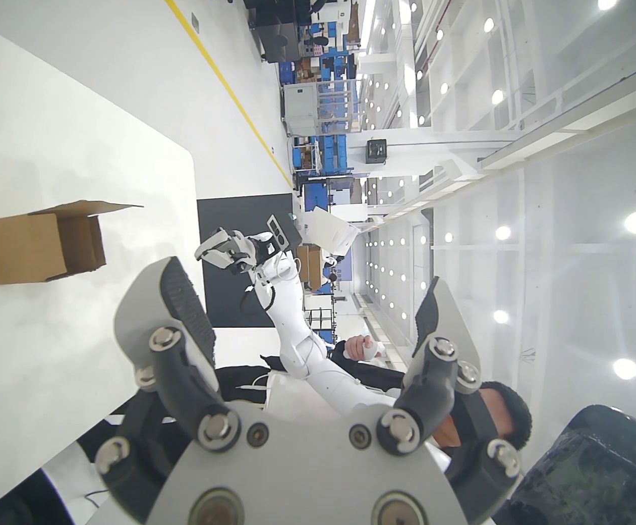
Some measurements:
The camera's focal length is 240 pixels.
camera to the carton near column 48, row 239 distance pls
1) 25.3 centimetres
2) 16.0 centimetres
1) 25.3 centimetres
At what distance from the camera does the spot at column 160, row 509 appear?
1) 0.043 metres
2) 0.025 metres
1) 0.043 metres
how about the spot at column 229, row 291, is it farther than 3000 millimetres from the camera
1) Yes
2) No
2) No
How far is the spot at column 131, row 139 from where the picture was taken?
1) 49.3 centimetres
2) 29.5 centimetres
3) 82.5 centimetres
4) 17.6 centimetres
1) 49.3 centimetres
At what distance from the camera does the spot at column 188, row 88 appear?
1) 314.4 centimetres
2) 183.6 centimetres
2) 183.6 centimetres
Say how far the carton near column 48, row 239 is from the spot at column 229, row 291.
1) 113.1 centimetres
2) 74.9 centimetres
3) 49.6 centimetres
1) 113.1 centimetres
